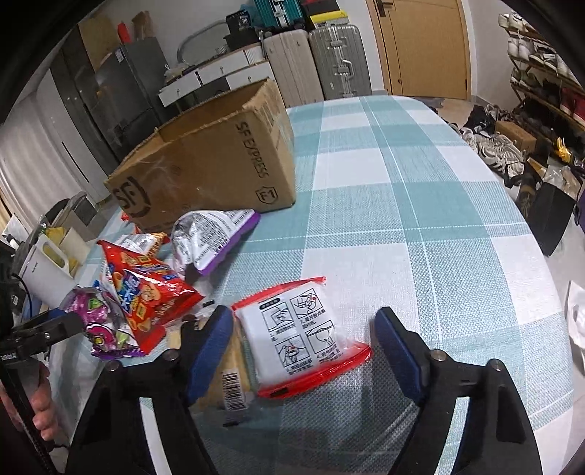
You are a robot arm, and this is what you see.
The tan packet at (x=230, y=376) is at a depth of 11.3 cm.
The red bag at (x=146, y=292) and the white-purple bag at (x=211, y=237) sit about 6.8 cm from each other.
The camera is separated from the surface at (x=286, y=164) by 20.2 cm.
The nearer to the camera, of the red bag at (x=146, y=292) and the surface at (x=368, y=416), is the surface at (x=368, y=416).
